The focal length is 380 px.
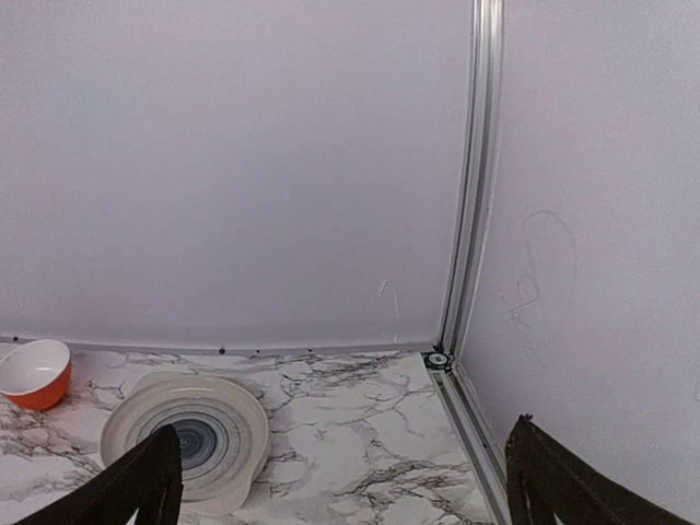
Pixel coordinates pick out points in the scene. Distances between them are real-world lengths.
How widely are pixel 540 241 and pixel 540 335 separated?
9.8 centimetres

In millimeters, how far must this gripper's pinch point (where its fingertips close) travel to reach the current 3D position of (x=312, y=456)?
302

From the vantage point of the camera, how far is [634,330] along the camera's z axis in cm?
22.1

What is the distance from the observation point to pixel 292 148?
450mm

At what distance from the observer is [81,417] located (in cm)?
36.0

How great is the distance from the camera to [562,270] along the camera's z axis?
320 mm

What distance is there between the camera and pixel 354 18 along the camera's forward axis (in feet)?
1.297

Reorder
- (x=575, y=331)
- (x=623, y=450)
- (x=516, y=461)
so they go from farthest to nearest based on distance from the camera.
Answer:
(x=575, y=331)
(x=623, y=450)
(x=516, y=461)

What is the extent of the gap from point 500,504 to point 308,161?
0.444 meters

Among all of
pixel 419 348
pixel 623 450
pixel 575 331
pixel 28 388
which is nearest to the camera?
pixel 623 450

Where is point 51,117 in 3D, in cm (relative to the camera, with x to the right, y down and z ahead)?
(-40.0, -19.7, 39.0)

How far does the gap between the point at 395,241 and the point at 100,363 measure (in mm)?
459

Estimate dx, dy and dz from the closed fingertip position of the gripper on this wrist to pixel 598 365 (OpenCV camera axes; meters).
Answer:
(0.216, 0.037, 0.166)

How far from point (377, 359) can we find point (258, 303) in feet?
0.604

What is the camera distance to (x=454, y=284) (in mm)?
531

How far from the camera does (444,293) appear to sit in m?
0.546

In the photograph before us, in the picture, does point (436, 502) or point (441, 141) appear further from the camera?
point (441, 141)

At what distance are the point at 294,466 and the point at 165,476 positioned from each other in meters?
0.299

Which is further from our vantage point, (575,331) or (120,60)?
(120,60)

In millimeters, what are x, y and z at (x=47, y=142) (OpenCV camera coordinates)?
(-412, -165, 401)

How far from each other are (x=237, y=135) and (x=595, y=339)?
1.450 ft

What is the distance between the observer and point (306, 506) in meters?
0.296

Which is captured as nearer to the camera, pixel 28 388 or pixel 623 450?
pixel 623 450

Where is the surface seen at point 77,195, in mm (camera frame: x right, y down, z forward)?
(-370, -91, 435)

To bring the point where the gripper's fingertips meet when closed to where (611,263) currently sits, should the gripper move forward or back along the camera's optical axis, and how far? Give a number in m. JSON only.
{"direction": "forward", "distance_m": 0.157}

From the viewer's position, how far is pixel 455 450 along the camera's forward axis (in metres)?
0.359

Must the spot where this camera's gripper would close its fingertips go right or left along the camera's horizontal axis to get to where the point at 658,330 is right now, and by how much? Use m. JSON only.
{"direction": "right", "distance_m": 0.222}
